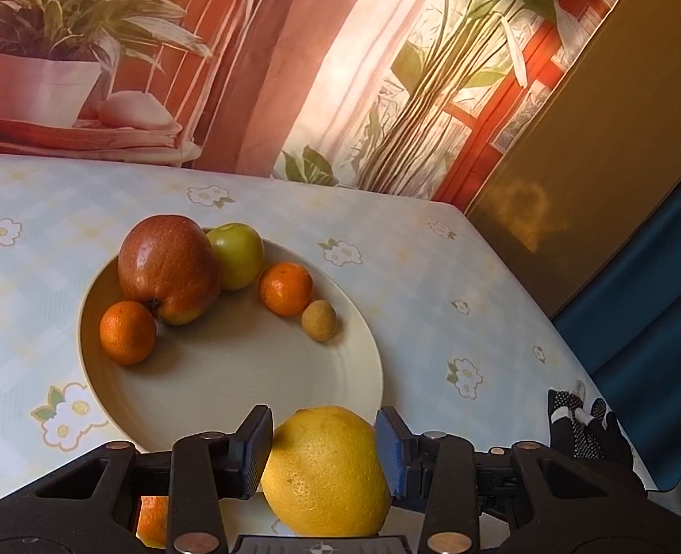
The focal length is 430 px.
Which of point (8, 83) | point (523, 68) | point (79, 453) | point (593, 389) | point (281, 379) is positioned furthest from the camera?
point (523, 68)

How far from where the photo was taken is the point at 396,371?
1.084ft

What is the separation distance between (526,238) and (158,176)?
26.55 inches

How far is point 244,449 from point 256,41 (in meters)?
0.463

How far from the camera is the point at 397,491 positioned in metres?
0.103

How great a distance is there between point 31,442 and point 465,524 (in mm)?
215

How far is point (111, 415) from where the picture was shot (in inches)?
7.11

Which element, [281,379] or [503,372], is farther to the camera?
[503,372]

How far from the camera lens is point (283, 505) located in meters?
0.139

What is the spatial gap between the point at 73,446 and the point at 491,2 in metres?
0.655

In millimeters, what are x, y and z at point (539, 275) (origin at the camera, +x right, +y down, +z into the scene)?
(412, -10, 822)

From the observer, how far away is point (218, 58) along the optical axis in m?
0.430

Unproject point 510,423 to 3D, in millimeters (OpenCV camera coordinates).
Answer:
(152, 126, 343)

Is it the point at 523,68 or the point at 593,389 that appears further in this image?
the point at 523,68

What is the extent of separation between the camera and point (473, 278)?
0.500m

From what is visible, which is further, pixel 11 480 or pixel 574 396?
pixel 574 396

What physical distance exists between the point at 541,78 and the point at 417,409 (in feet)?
1.930

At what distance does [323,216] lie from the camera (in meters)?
0.449

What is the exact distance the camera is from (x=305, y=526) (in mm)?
135

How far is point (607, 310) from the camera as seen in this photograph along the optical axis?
747 mm

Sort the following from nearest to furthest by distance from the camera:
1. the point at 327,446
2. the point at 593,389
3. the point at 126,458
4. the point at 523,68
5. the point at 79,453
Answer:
1. the point at 126,458
2. the point at 327,446
3. the point at 79,453
4. the point at 593,389
5. the point at 523,68

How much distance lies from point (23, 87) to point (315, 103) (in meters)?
0.366

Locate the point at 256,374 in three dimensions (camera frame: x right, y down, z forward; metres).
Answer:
(-0.054, 0.062, 0.266)
